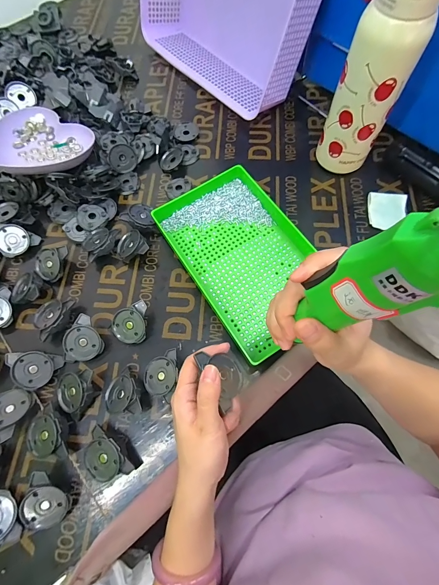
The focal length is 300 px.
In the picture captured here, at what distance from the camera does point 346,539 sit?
0.867 ft

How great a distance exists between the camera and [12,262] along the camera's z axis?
0.421 metres

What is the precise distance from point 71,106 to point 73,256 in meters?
0.249

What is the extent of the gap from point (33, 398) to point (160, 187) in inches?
13.24

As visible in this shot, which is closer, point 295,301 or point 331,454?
point 295,301

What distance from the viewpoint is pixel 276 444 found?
455 mm

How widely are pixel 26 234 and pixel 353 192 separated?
484 millimetres

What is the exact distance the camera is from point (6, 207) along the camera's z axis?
0.427m

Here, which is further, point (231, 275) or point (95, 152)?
point (95, 152)

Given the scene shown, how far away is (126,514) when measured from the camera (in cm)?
30.2

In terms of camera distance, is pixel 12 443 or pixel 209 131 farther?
pixel 209 131

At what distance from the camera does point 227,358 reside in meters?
0.306

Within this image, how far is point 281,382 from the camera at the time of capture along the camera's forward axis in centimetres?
34.6

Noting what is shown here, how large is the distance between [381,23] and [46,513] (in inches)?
23.17

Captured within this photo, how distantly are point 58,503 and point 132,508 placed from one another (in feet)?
0.249

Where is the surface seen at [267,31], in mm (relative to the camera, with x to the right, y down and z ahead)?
(78, -419, 469)

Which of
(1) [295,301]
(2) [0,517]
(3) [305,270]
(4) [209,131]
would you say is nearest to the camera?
(3) [305,270]

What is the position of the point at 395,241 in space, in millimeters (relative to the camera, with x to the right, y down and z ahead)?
(77, -23, 130)

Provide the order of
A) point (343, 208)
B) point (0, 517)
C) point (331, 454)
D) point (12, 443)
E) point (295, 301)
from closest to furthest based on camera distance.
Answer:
1. point (295, 301)
2. point (0, 517)
3. point (12, 443)
4. point (331, 454)
5. point (343, 208)

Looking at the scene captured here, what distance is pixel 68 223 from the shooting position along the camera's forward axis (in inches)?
16.51

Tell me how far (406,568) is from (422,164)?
0.481m

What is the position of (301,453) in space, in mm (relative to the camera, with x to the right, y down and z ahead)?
(112, 219, 409)

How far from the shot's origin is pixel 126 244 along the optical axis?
407 millimetres
